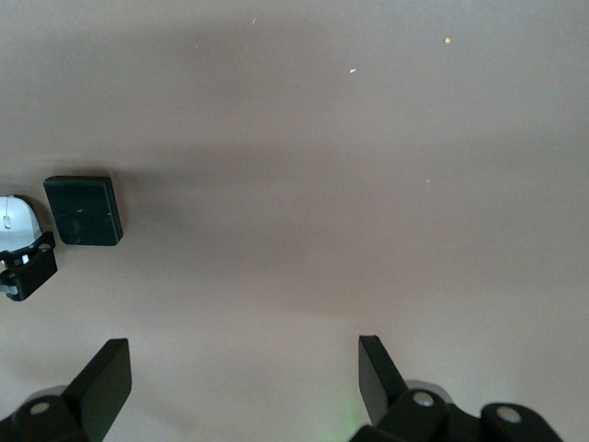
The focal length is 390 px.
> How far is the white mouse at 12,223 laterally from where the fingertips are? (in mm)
That's 286 millimetres left.
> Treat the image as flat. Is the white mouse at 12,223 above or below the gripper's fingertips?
The white mouse at 12,223 appears above the gripper's fingertips in the image.
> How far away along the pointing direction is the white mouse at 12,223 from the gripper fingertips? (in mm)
288 millimetres or so.
